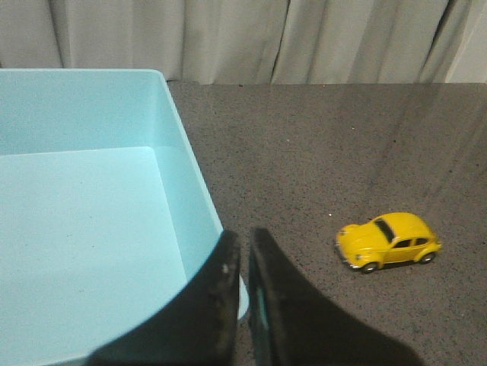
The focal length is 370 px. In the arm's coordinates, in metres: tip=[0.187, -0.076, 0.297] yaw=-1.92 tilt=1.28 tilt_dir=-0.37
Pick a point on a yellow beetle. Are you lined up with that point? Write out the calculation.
Yellow beetle: at (396, 236)
Going straight down, the gripper lands: below the image
Offset right in the image ≈ 0.166 m
Offset up in the image ≈ 0.173 m
Image right, in the arm's axes = (cos(yaw), sin(yaw)) = (cos(-1.92), sin(-1.92)) = (-0.342, -0.940)
Image up, in the arm's axes = (-sin(yaw), cos(yaw)) = (0.940, -0.342)
Move = offset right × image right + offset up × image up = 0.166 × (-0.342, -0.940) + 0.173 × (0.940, -0.342) = (0.106, -0.215) m
Goal = tip + move = (0.187, -0.076) + (0.106, -0.215) = (0.293, -0.291) m
Distance to move = √(0.106² + (-0.215)²) = 0.240 m
Lined up (within 0.02 m)? 0.240 ≥ 0.02, so no
